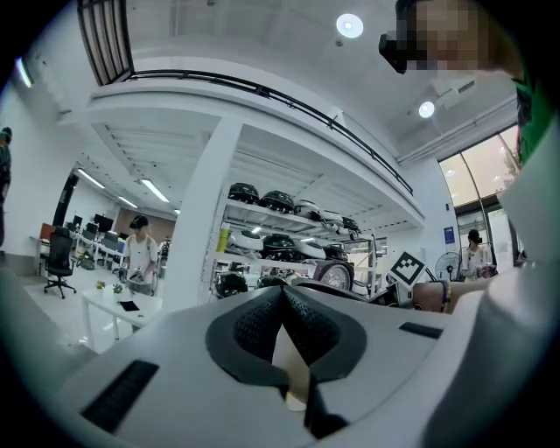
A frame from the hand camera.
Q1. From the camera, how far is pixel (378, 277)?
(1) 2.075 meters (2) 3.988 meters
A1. (2)

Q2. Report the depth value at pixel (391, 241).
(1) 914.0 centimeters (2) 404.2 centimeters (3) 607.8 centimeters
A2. (2)

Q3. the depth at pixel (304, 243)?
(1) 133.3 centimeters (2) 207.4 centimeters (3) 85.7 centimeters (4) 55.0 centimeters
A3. (1)

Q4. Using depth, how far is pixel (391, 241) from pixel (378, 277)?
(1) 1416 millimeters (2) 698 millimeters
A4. (1)

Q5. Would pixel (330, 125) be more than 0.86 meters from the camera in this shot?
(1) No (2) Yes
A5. (2)

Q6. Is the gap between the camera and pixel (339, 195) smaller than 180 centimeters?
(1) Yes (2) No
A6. (2)

